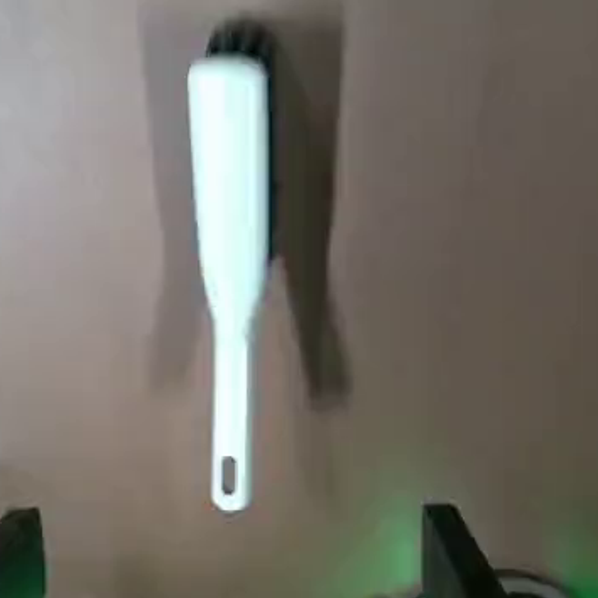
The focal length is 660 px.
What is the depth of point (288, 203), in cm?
40.1
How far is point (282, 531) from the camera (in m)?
0.563
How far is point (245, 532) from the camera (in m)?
0.571
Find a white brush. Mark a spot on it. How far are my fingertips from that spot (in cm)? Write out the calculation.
Where the fingertips would meet: pixel (238, 512), depth ≈ 15.6 cm
White brush: pixel (228, 78), depth ≈ 31.3 cm
Forward = object depth - fingertip depth = 31.3 - 15.6 = 15.7 cm
Right of the fingertips ≈ -1.3 cm
Down from the fingertips ≈ -15.3 cm
Total distance = sqrt(forward^2 + right^2 + down^2) = sqrt(15.7^2 + (-1.3)^2 + (-15.3)^2) = 22.0 cm
